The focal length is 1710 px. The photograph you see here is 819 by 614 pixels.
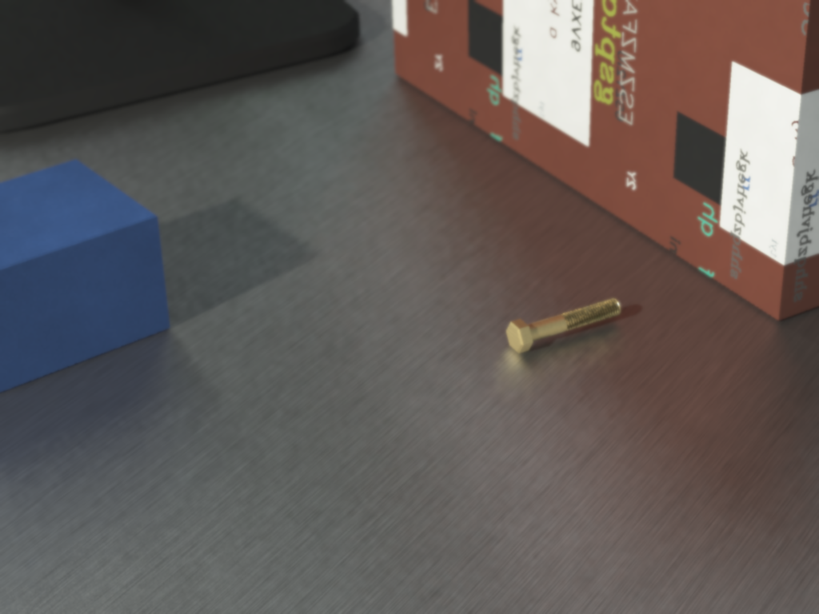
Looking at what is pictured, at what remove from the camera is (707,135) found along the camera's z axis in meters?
0.48

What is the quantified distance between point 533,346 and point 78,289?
124 millimetres

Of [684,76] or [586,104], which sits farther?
[586,104]

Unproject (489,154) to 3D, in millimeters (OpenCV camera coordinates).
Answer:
(27, -51, 572)

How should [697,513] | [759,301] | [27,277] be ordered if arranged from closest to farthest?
1. [697,513]
2. [27,277]
3. [759,301]

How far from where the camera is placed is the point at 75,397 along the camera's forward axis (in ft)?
1.48

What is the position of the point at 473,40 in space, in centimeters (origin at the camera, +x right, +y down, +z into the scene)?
(2.1, -9.0, 57.7)

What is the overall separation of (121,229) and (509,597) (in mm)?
153

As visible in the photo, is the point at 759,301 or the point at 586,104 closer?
the point at 759,301

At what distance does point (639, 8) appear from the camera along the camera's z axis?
0.49m

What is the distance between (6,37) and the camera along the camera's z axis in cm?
64.9

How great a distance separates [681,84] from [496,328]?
0.09 meters

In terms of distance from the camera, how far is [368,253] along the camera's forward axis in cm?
51.5

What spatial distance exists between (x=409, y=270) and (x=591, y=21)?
9.3 cm

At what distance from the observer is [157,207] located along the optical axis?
0.55 m

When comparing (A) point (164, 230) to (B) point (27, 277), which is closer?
(B) point (27, 277)

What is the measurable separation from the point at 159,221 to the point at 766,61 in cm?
19.7

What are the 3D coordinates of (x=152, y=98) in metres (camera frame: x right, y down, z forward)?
(-0.093, -0.076, 0.619)

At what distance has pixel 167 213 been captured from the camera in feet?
1.77

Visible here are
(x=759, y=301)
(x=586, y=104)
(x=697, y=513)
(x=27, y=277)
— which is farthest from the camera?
(x=586, y=104)

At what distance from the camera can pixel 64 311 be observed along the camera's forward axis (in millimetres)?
456

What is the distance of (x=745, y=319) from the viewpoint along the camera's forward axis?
1.563 feet

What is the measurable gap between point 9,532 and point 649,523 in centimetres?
15.0
